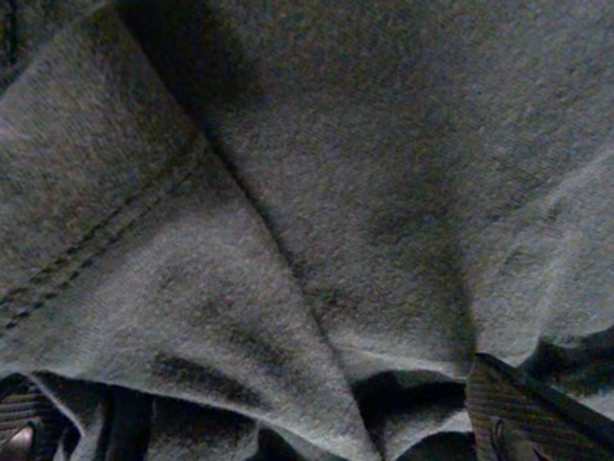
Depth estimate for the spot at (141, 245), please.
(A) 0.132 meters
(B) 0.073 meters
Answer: B
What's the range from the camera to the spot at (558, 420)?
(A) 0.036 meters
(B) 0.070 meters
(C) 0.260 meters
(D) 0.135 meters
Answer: B
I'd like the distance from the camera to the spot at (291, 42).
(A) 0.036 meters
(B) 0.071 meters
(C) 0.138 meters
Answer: B
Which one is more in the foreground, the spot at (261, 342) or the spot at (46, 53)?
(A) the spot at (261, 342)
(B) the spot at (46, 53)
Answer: B
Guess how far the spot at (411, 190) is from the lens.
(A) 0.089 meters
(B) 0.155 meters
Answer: A
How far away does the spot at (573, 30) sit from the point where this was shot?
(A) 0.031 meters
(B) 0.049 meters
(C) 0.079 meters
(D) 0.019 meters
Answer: C
